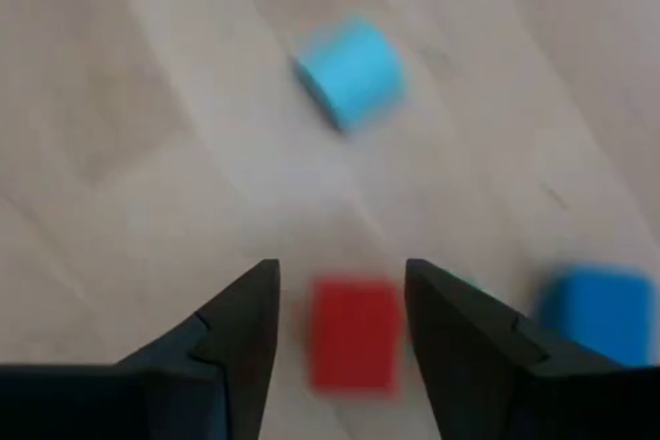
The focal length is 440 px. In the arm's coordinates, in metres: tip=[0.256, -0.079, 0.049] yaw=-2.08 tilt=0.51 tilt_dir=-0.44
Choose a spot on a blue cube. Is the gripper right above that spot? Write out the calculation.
Blue cube: pixel (598, 305)
Spot straight below the gripper: (333, 272)
Gap right in the image ≈ 0.088 m
Gap up in the image ≈ -0.010 m
Image right, in the arm's axes = (cos(yaw), sin(yaw)) = (cos(-2.08), sin(-2.08)) = (-0.487, -0.873)
Image up, in the arm's axes = (-sin(yaw), cos(yaw)) = (0.873, -0.487)
Move = gap right × image right + gap up × image up = 0.088 × (-0.487, -0.873) + (-0.010) × (0.873, -0.487) = (-0.052, -0.072) m
Goal = tip + move = (0.256, -0.079) + (-0.052, -0.072) = (0.204, -0.151) m
Length of the move = √((-0.052)² + (-0.072)²) = 0.089 m
Lined up (within 0.02 m)? 0.089 ≥ 0.02, so no
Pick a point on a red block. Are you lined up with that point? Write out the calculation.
Red block: pixel (357, 321)
Spot straight below the gripper: (333, 272)
Gap right in the image ≈ 0.007 m
Gap up in the image ≈ -0.016 m
Image right, in the arm's axes = (cos(yaw), sin(yaw)) = (cos(-2.08), sin(-2.08)) = (-0.487, -0.873)
Image up, in the arm's axes = (-sin(yaw), cos(yaw)) = (0.873, -0.487)
Move = gap right × image right + gap up × image up = 0.007 × (-0.487, -0.873) + (-0.016) × (0.873, -0.487) = (-0.017, 0.002) m
Goal = tip + move = (0.256, -0.079) + (-0.017, 0.002) = (0.239, -0.077) m
Length of the move = √((-0.017)² + 0.002²) = 0.017 m
Lined up (within 0.02 m)? 0.017 < 0.02, so yes
